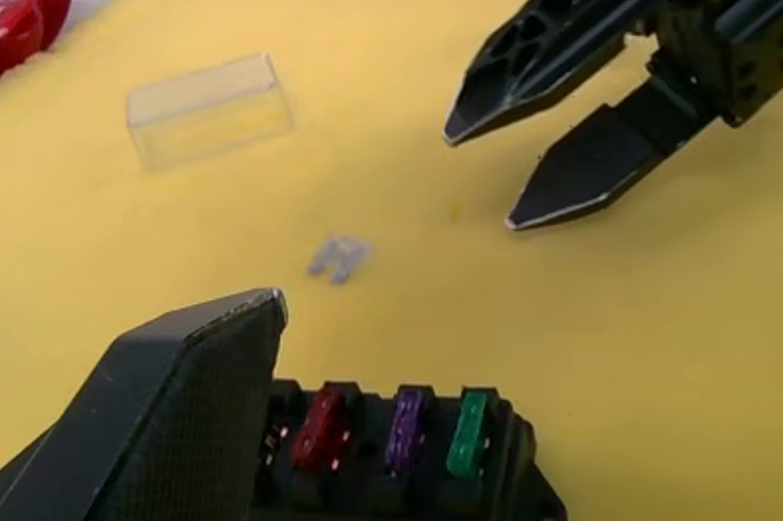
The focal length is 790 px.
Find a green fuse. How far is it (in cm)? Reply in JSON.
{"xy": [466, 452], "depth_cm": 15.8}
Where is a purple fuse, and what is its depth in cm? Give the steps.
Position in the image: (408, 418)
Edges: (398, 473), (415, 389)
Size in the image = √((415 - 398)² + (473 - 389)²) = 86 px
Physical size ≈ 1.9 cm
Depth = focal length × physical size / size in the image = 790 × 1.9 / 86 = 17.5 cm
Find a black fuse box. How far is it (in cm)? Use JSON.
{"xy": [404, 512], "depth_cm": 15.9}
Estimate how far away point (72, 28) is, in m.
0.490
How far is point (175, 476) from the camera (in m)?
0.068
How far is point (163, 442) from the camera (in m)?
0.066
